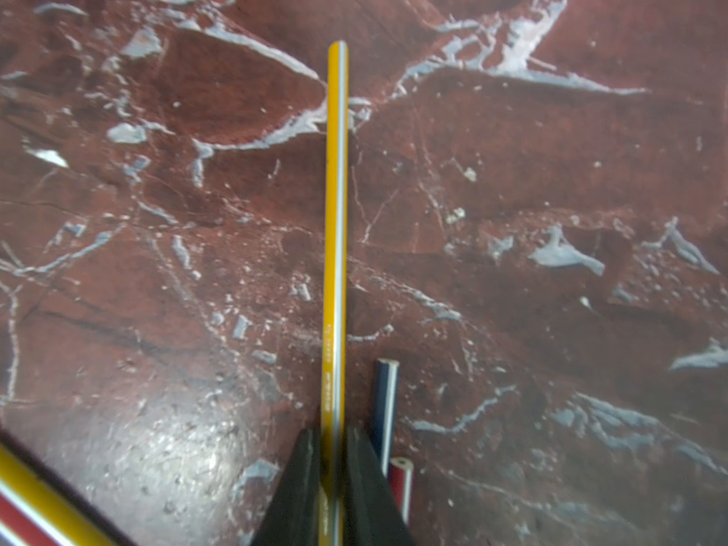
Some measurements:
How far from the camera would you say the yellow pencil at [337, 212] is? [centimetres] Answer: I'd say 10.4 cm.
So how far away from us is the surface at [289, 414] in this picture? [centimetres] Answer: The depth is 9.9 cm.
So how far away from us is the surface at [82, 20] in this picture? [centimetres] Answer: It's about 9.9 cm away.
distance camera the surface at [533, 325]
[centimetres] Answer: Maybe 11.2 cm.
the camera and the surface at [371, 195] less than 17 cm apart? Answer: Yes
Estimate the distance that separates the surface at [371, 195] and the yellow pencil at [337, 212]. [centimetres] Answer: That's roughly 1.4 cm.
